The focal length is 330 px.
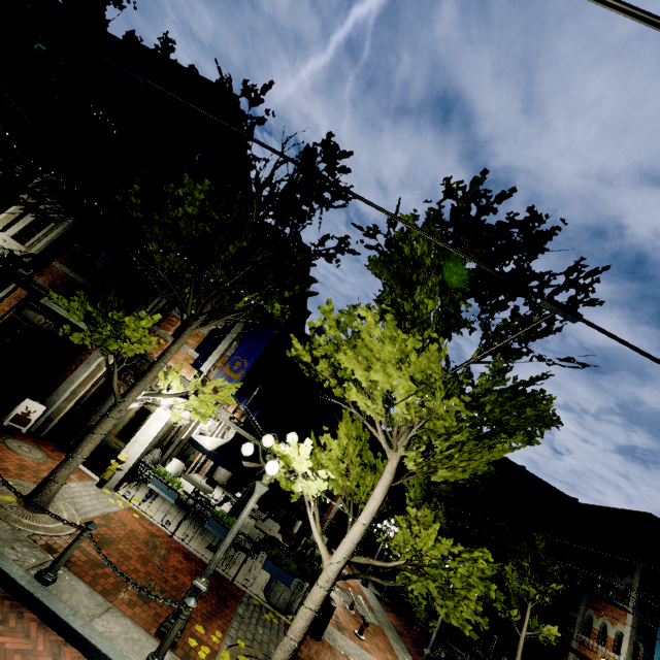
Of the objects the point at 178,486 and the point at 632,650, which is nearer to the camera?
the point at 178,486

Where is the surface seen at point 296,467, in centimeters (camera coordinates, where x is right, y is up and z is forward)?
(-61, -251, 602)

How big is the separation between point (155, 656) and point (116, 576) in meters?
1.97

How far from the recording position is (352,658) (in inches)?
347

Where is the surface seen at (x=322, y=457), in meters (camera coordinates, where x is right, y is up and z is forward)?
(-0.15, -2.51, 6.50)

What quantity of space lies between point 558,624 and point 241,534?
24842mm

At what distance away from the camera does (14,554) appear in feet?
16.2

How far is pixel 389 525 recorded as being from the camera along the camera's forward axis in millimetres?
19562

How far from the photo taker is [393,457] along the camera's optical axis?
649 cm

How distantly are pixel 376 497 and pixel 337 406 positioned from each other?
21.1 m

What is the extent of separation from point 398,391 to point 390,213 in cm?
422

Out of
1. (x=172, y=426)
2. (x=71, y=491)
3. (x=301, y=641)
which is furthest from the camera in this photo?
(x=172, y=426)

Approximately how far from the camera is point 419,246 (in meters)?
5.72

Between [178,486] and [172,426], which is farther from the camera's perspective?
[172,426]

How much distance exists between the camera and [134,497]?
9688 mm

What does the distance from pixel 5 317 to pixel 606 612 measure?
3248 centimetres

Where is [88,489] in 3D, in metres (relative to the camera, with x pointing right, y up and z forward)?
(-6.11, -4.03, 8.34)

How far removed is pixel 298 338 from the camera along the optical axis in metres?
18.8

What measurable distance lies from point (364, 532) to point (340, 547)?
0.51 m

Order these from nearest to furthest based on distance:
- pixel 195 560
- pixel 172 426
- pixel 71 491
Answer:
pixel 71 491
pixel 195 560
pixel 172 426

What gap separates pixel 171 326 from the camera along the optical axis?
11133 mm

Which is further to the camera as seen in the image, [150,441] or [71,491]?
[150,441]

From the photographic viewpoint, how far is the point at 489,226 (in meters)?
7.28
